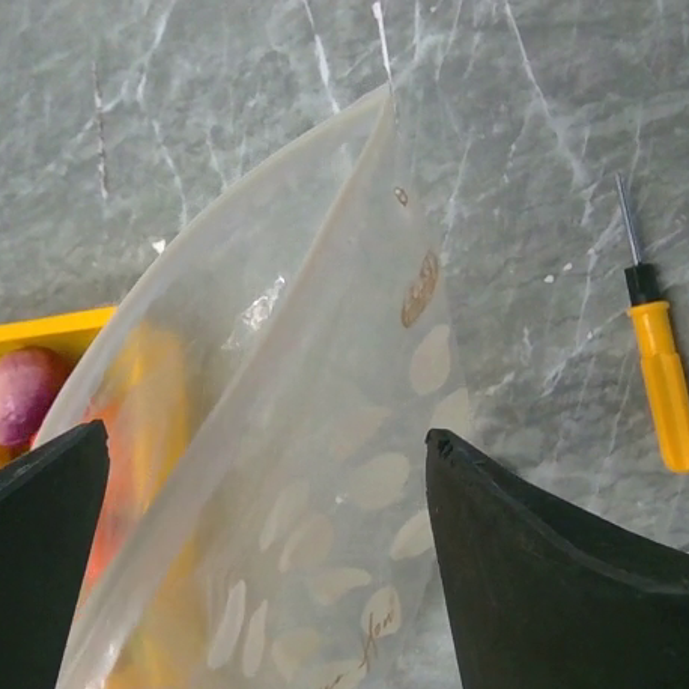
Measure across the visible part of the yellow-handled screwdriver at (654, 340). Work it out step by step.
Physical size ≈ 14.8 cm
Edges: (617, 173), (685, 472)
Apparent size = √((685 - 617)² + (472 - 173)²) = 307 px
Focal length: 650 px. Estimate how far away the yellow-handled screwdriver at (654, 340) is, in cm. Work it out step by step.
Depth = focal length × physical size / apparent size = 650 × 14.8 / 307 = 31.3 cm
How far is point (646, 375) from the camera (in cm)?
30.8
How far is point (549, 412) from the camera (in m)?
0.341
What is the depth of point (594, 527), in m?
0.089
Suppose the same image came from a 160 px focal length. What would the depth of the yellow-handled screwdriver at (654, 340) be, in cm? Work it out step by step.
Depth = focal length × physical size / apparent size = 160 × 14.8 / 307 = 7.7 cm
